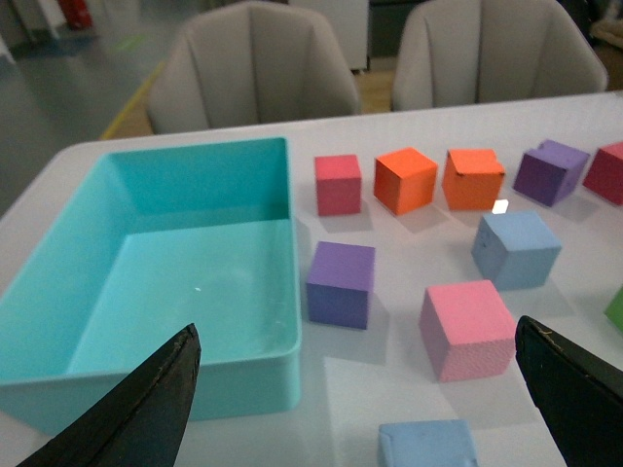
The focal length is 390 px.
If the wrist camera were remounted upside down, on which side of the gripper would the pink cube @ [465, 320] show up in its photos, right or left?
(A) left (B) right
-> (A)
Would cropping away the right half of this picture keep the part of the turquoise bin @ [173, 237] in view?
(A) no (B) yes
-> (B)
